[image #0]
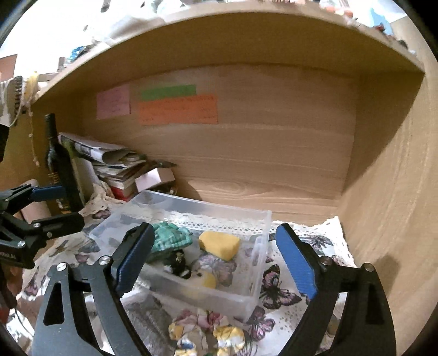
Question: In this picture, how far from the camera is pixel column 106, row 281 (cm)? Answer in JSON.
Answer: {"value_cm": 5.4}

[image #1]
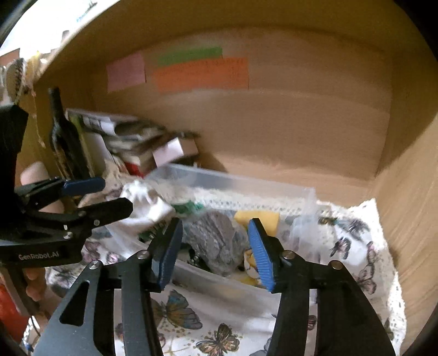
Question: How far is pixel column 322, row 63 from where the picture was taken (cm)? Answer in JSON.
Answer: {"value_cm": 19.9}

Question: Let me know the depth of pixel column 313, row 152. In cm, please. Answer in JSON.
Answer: {"value_cm": 29.8}

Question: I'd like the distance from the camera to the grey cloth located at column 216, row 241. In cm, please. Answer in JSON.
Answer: {"value_cm": 15.5}

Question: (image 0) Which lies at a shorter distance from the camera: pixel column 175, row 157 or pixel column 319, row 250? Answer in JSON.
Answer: {"value": "pixel column 319, row 250"}

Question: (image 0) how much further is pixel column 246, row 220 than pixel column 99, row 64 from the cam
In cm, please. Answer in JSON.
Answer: {"value_cm": 13.9}

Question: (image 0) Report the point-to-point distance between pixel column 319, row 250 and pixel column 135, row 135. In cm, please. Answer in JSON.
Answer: {"value_cm": 50.3}

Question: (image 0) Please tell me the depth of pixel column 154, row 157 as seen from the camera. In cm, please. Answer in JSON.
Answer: {"value_cm": 42.0}

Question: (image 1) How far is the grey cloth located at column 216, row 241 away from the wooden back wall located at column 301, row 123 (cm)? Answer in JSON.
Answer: {"value_cm": 26.5}

